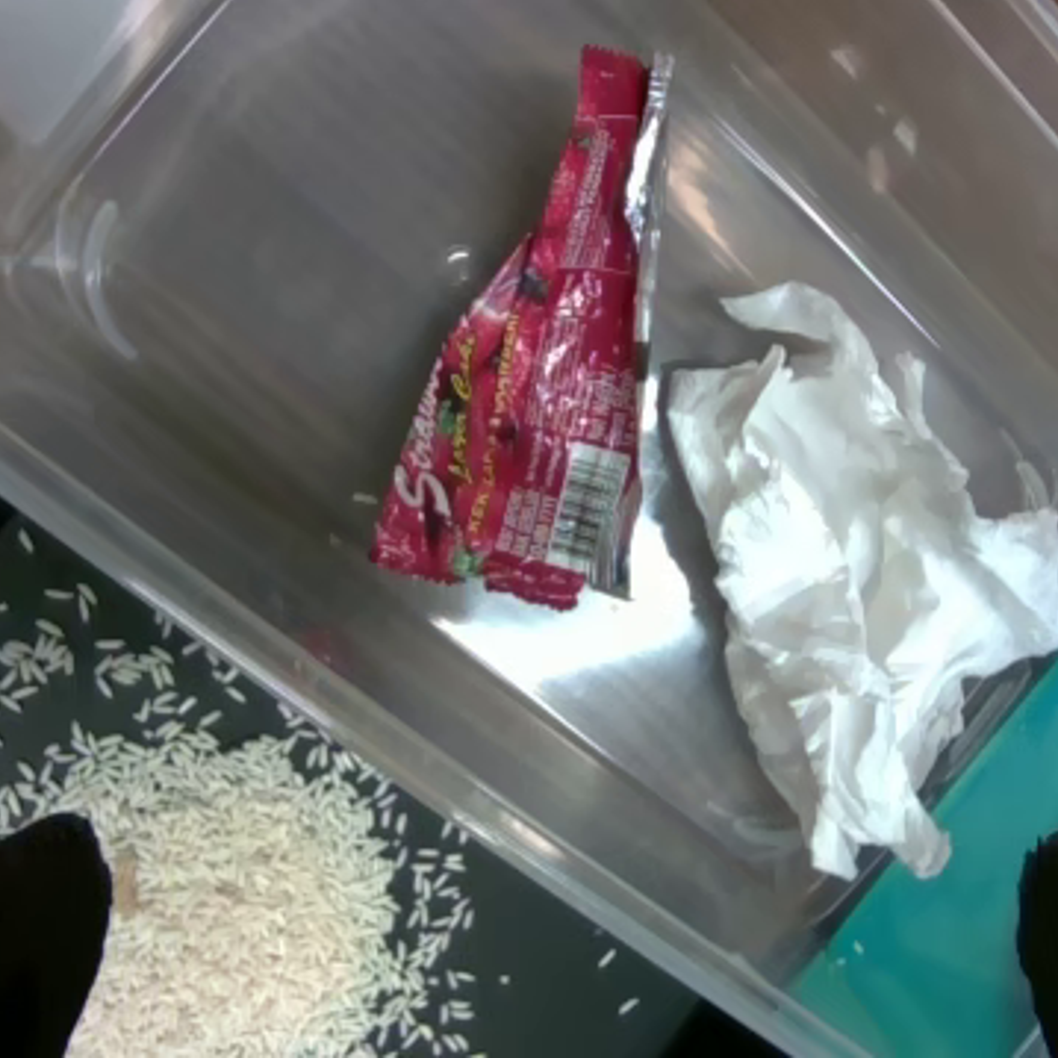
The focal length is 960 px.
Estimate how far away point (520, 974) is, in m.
0.290
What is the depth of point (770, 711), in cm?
26.8
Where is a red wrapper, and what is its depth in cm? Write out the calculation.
Position in the image: (511, 511)
Endpoints: (495, 587), (613, 55)
Size in pixels = √((613 − 495)² + (587 − 55)²) = 545 px
Actual size ≈ 13.1 cm
Distance from the camera = focal length × actual size / size in pixels = 960 × 13.1 / 545 = 23.1 cm
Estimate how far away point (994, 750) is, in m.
0.317
